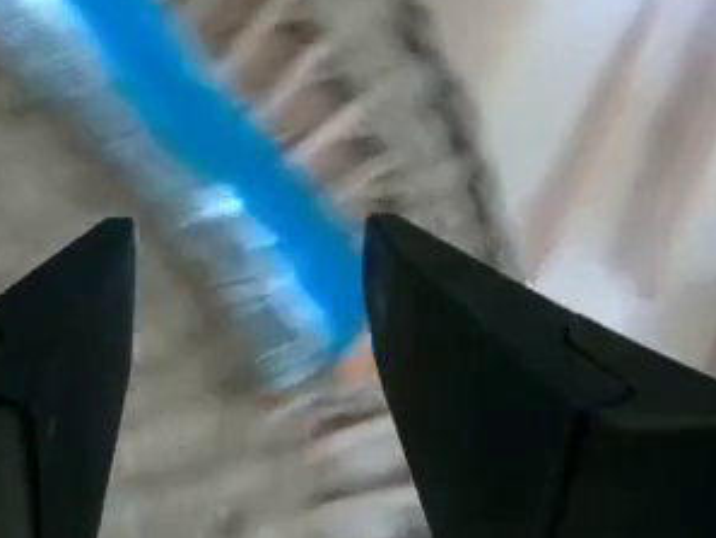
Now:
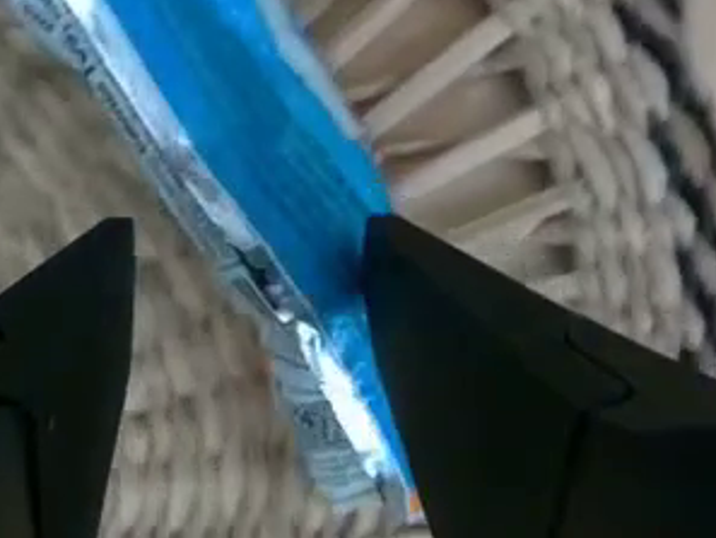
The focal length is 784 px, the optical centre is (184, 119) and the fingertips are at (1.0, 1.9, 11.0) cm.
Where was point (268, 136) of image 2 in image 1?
[201, 127]
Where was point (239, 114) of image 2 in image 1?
[180, 114]
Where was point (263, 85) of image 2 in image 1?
[189, 97]
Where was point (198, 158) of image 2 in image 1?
[160, 146]
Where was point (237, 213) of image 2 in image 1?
[191, 183]
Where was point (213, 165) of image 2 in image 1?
[170, 150]
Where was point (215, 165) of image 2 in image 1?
[171, 150]
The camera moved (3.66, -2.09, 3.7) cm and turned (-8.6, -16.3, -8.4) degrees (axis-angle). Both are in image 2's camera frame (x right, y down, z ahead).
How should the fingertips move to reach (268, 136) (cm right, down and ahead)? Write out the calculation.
Match in image 1: (201, 127)
Lens distortion: small
Without the rotation = (201, 127) rotated by (8.6, 16.3, 8.4) degrees = (440, 25)
Parallax in x = 440 - 268 = 172 px
Pixels from centre = 440 - 184 = 256 px
Depth = (focal length * move right - pixels from centre * move ahead) / parallax = (784 * 3.66 - 256 * 3.7) / 172 = (2869.44 - 947.2) / 172 = 1922.24 / 172 = 11.2 cm
Right of the camera = (x - centre x) * depth / focal length = (268 - 184) * 11.2 / 784 = 1.2 cm
Down from the camera = (y - centre y) * depth / focal length = (136 - 119) * 11.2 / 784 = 0.2 cm
Offset = (right, down, depth) - fingertips = (1.2, 0.2, 11.2) - (1.0, 1.9, 11.0) = (0.2, -1.7, 0.2) cm
Would closing now pinch that exact spot? maybe
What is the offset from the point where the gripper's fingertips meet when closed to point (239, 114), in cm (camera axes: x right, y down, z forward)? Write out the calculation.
Match in image 1: (180, 114)
Lens distortion: small
Without the rotation = (180, 114) rotated by (8.6, 16.3, 8.4) degrees = (420, 9)
Parallax in x = 420 - 239 = 181 px
Pixels from centre = 420 - 184 = 236 px
Depth = (focal length * move right - pixels from centre * move ahead) / parallax = (784 * 3.66 - 236 * 3.7) / 181 = (2869.44 - 873.2) / 181 = 1996.24 / 181 = 11.0 cm
Right of the camera = (x - centre x) * depth / focal length = (239 - 184) * 11.0 / 784 = 0.8 cm
Down from the camera = (y - centre y) * depth / focal length = (114 - 119) * 11.0 / 784 = -0.1 cm
Offset = (right, down, depth) - fingertips = (0.8, -0.1, 11.0) - (1.0, 1.9, 11.0) = (-0.2, -2.0, 0.0) cm
Would closing now pinch that exact spot? no
